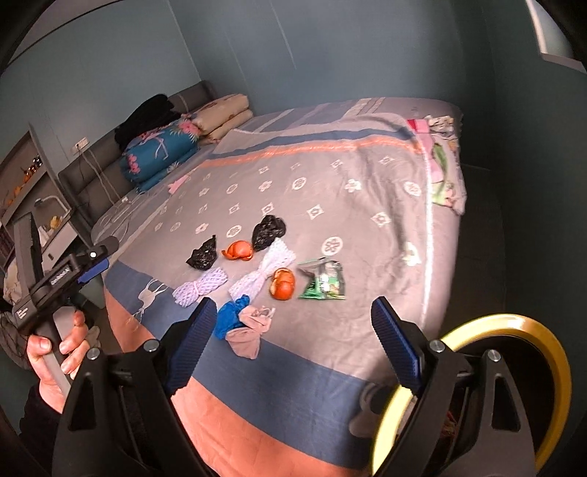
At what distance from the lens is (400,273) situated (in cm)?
33.8

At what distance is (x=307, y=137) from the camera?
0.840m

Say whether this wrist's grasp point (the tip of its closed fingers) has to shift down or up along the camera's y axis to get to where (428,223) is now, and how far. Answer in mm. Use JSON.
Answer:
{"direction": "up", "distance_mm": 66}

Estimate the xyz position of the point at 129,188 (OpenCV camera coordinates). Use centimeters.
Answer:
(-148.5, -45.1, 158.7)

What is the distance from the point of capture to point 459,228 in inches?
16.64

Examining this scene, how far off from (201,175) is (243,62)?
148.0 centimetres

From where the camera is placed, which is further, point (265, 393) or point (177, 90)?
point (177, 90)

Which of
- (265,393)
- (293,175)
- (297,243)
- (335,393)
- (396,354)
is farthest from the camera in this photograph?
(293,175)

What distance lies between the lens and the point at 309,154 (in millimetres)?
747

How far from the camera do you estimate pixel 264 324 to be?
34.5 centimetres

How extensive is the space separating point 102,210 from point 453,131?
240.2 cm

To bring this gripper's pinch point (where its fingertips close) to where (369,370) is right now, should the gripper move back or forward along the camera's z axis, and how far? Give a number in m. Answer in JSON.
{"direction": "forward", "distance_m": 0.121}

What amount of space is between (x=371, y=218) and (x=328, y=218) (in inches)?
3.95

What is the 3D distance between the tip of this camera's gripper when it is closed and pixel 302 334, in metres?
0.228

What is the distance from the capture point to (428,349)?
6.9cm

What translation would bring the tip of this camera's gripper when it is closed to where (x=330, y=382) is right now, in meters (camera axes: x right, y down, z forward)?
(0.046, 0.155, 0.126)

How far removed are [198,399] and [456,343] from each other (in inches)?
14.79

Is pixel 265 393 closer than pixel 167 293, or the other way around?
pixel 265 393

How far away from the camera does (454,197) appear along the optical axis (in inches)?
17.14

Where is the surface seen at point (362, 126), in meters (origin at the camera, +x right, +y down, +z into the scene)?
(0.249, -0.417, 0.739)

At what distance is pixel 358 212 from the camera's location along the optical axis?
19.05 inches

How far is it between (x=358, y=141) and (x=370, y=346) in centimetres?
64.4

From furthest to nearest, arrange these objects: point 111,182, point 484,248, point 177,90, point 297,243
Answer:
point 177,90, point 111,182, point 484,248, point 297,243

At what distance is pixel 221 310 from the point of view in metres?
0.360

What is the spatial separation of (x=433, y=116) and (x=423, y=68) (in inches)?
19.61

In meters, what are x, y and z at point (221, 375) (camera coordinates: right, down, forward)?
(-0.121, 0.223, 0.305)

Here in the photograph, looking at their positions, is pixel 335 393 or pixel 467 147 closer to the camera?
pixel 335 393
